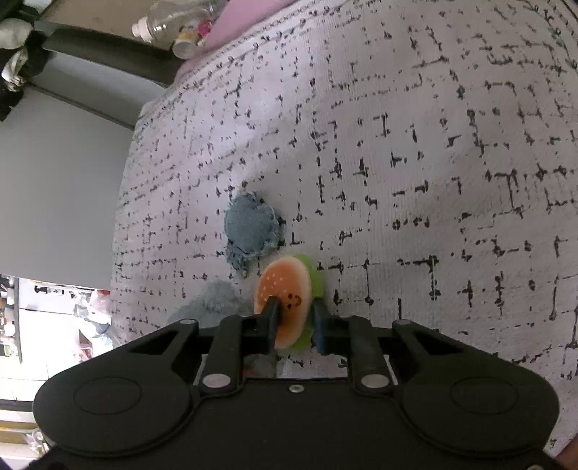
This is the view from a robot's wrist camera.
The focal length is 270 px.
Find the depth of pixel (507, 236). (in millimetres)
About 113 mm from the camera.
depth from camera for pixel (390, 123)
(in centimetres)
I'd estimate 16.2 cm.
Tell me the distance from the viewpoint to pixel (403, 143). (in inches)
About 6.1 in from the camera.
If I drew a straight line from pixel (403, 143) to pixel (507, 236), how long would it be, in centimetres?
Looks like 8.5 cm.
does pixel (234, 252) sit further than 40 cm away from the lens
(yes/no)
No.
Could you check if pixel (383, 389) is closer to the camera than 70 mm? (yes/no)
Yes.
